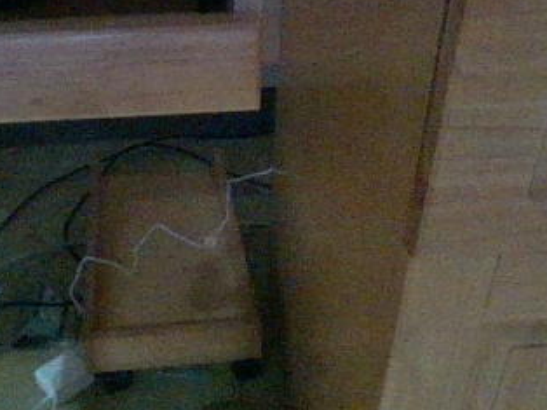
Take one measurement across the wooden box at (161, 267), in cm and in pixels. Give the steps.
Physical size ≈ 24.8 cm
Edges: (86, 274), (244, 261)
Size in the image = sqrt((244 - 86)^2 + (274 - 261)^2) = 159 px
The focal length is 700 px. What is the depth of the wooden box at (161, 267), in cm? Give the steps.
Depth = focal length * physical size / size in the image = 700 * 24.8 / 159 = 109.2 cm
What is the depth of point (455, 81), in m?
0.363
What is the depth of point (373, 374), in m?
0.529
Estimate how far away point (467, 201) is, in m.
0.408
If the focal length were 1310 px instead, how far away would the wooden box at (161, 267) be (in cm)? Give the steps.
Depth = focal length * physical size / size in the image = 1310 * 24.8 / 159 = 204.3 cm
